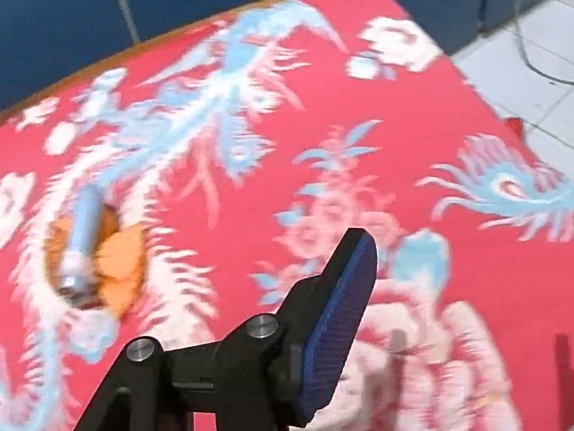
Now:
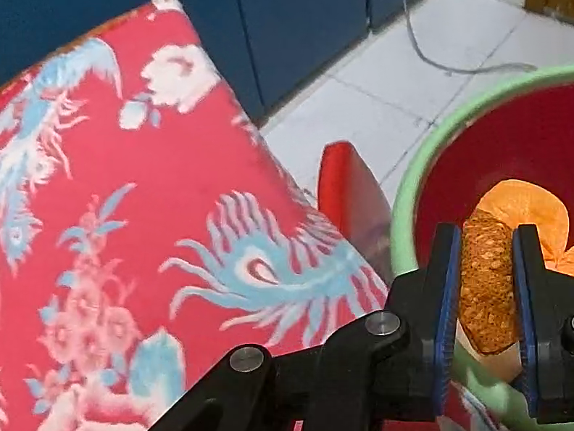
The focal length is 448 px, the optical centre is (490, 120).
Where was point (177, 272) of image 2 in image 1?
[437, 187]
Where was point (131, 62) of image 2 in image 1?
[345, 25]
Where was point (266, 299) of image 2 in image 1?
[518, 208]
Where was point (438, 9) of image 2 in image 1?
[544, 21]
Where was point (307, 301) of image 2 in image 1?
[551, 211]
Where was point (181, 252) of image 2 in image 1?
[437, 172]
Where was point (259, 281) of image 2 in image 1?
[511, 195]
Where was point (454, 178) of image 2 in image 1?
out of view
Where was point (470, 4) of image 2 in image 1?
[573, 21]
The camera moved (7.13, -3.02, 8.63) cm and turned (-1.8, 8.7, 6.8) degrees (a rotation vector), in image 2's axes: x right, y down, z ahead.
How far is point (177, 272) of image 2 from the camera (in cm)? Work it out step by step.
In image 1: (437, 187)
Lens distortion: too large to triangulate
Depth: about 14.8 cm
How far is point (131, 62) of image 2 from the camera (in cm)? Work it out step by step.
In image 1: (345, 25)
Lens distortion: too large to triangulate
Depth: about 23.3 cm
